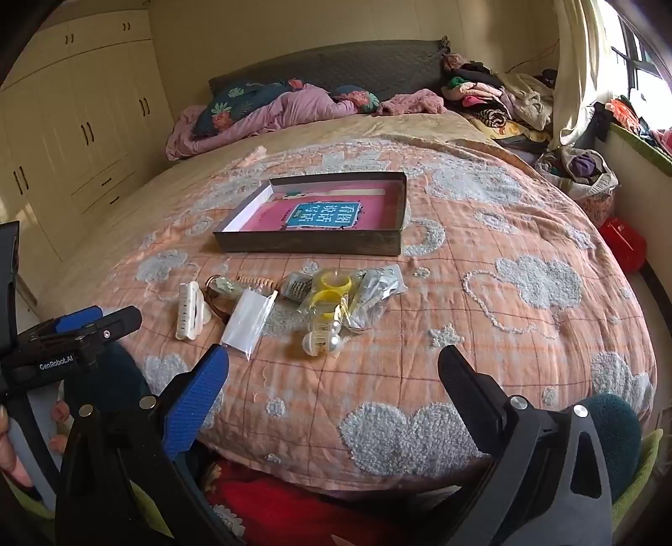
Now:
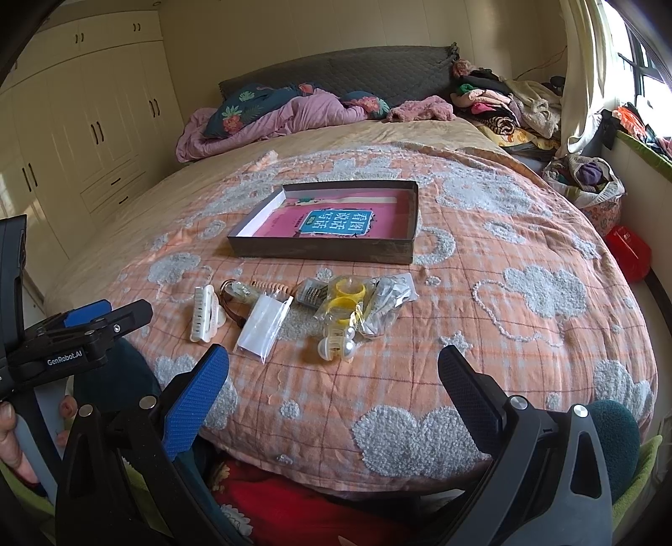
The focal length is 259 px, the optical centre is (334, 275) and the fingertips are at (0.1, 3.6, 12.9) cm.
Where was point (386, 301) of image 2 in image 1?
[372, 293]
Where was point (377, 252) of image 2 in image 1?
[364, 243]
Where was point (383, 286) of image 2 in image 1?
[370, 278]
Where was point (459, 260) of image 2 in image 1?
[449, 251]
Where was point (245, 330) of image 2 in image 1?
[229, 327]
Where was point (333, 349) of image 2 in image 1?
[318, 344]
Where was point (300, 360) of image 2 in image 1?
[285, 356]
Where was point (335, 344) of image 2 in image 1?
[321, 339]
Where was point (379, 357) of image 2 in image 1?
[366, 352]
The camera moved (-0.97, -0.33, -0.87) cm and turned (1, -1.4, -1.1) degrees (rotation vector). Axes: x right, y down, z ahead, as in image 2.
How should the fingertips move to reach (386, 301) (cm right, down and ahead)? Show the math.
In image 1: (372, 293)
Lens distortion: small
Corrected for the turn = (372, 293) rotated by (-1, 1.4, 1.1) degrees = (378, 298)
Disparity in x = 378 - 386 = -8 px, too small to triangulate
Estimated depth: about 27.6 cm
Right of the camera: about 5.7 cm
Down from the camera: about 2.8 cm
From the fingertips = (right, down, depth) - fingertips = (5.7, 2.8, 27.6) - (0.1, 3.6, 12.9) = (5.6, -0.8, 14.7) cm
Would closing now pinch that exact spot? no
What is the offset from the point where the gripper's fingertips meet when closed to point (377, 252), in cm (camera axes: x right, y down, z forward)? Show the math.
In image 1: (364, 243)
Lens distortion: small
Corrected for the turn = (364, 243) rotated by (-1, 1.4, 1.1) degrees = (371, 248)
Disparity in x = 371 - 377 = -6 px, too small to triangulate
Estimated depth: about 34.3 cm
Right of the camera: about 5.9 cm
Down from the camera: about -3.2 cm
From the fingertips = (right, down, depth) - fingertips = (5.9, -3.2, 34.3) - (0.1, 3.6, 12.9) = (5.8, -6.8, 21.4) cm
Would closing now pinch that exact spot? no
